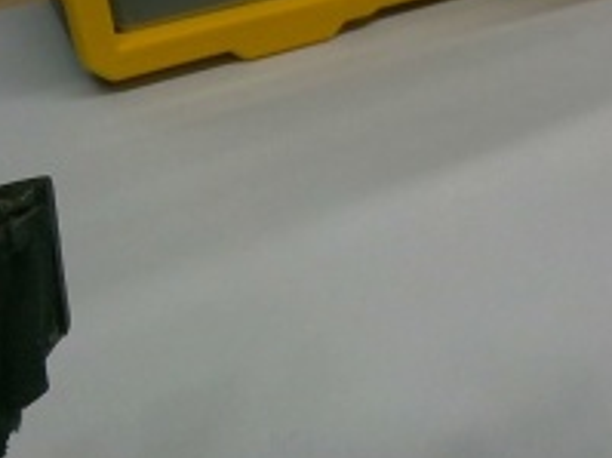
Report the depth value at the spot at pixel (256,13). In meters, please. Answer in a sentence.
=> The z-distance from the camera to the spot at pixel (256,13) is 0.324 m.
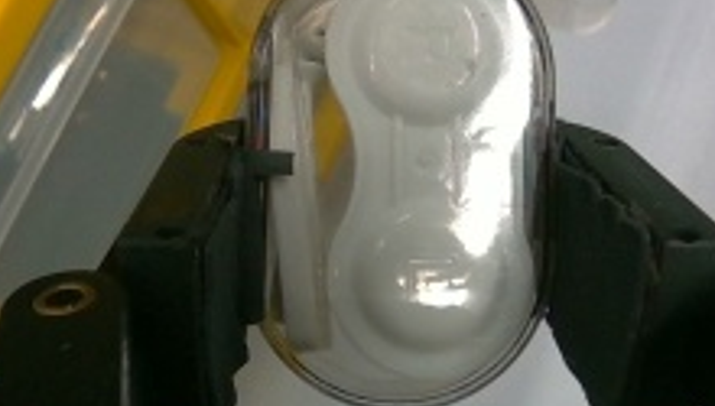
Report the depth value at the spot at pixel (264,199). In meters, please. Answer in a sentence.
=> The z-distance from the camera to the spot at pixel (264,199) is 0.085 m.
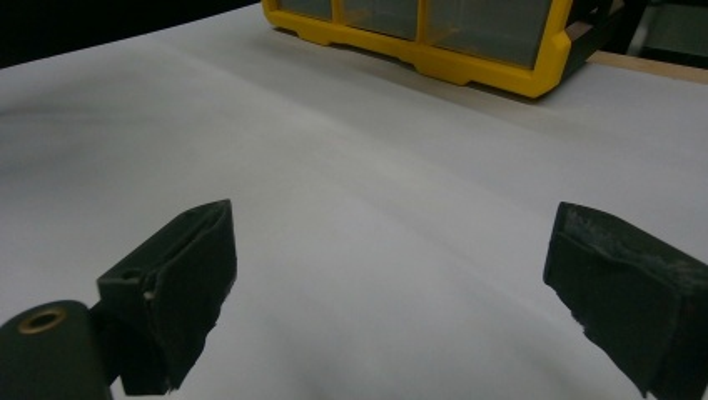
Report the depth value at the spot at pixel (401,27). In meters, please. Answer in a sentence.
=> The z-distance from the camera to the spot at pixel (401,27) is 0.373 m.
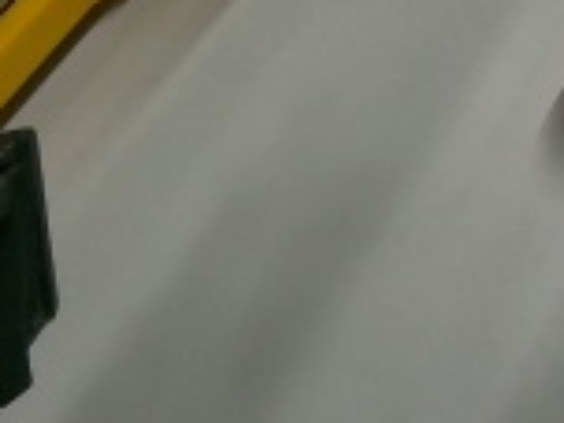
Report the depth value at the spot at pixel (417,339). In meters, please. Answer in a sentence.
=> The z-distance from the camera to the spot at pixel (417,339) is 0.196 m.
